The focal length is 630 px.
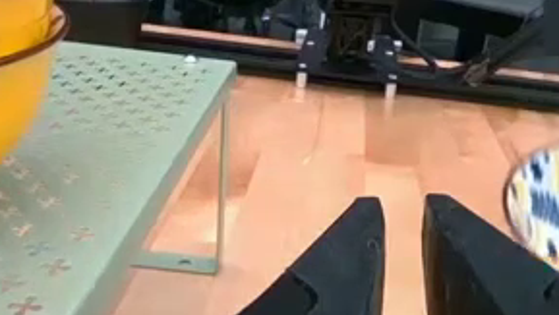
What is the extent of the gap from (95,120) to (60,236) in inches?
3.35

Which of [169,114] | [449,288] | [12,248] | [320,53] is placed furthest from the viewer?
[320,53]

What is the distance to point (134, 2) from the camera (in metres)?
0.649

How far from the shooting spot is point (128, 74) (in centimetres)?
31.4

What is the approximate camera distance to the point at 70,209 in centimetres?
19.7

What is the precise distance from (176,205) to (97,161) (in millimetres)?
254

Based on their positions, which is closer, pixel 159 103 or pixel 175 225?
pixel 159 103

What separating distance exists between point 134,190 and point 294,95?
519mm

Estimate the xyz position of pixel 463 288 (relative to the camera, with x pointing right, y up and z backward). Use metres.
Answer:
(0.023, -0.017, -0.079)

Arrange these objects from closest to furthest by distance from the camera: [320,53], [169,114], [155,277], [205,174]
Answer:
[169,114], [155,277], [205,174], [320,53]

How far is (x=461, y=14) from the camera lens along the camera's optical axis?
99.5 cm

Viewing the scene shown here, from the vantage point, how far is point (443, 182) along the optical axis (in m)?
0.547

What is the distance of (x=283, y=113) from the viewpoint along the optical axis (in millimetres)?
664

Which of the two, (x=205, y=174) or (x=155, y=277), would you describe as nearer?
(x=155, y=277)

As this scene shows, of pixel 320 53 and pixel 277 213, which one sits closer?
pixel 277 213

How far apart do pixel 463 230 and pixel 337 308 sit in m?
0.030

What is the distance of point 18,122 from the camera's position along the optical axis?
181 mm

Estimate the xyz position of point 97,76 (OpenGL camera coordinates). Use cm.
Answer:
(-8.7, 4.0, -31.1)

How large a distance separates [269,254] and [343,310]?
36.8 centimetres

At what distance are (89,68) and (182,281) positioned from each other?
0.148 metres

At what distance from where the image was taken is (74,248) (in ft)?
0.591

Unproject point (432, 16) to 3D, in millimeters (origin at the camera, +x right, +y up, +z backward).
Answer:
(259, 239, -1028)

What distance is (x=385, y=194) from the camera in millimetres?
520
